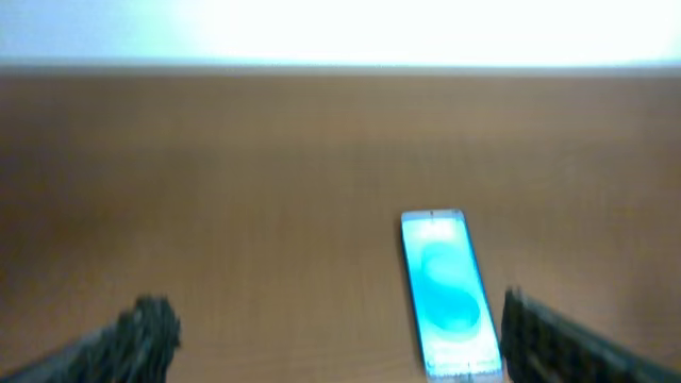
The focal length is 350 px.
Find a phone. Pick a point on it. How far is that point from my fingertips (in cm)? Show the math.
Where the fingertips would meet: at (337, 314), depth: about 9.5 cm
Phone: at (454, 325), depth: about 33.1 cm
Forward = object depth - fingertip depth = 33.1 - 9.5 = 23.6 cm
Right of the fingertips: about 11.0 cm
Down from the fingertips: about 9.4 cm
Distance = sqrt(forward^2 + right^2 + down^2) = sqrt(23.6^2 + 11.0^2 + 9.4^2) = 27.7 cm
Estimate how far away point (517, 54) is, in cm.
52.6
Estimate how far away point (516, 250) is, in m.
0.38
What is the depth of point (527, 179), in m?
0.43
